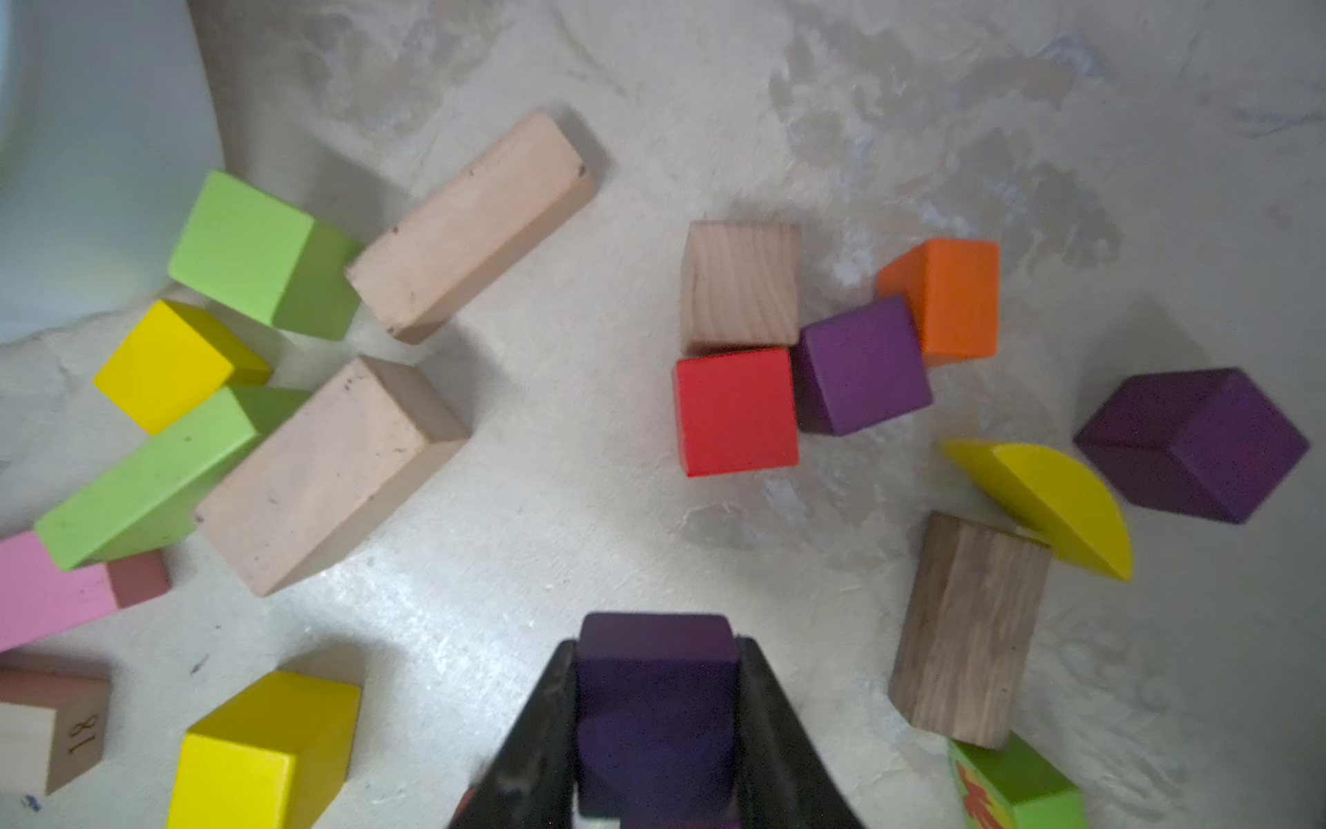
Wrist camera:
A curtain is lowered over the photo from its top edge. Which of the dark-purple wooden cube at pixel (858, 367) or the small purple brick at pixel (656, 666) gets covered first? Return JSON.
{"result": "the dark-purple wooden cube"}

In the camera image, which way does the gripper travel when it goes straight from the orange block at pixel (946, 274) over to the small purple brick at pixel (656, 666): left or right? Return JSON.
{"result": "left"}

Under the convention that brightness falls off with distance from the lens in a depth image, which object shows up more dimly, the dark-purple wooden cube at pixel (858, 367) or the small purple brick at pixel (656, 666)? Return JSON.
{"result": "the dark-purple wooden cube"}

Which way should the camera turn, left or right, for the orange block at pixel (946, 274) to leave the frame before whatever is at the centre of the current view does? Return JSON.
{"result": "left"}

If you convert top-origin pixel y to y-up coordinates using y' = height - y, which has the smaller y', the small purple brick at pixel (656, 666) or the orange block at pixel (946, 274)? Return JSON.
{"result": "the small purple brick"}

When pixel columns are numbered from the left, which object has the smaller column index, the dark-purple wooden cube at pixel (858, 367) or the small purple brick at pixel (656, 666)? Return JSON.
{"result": "the small purple brick"}

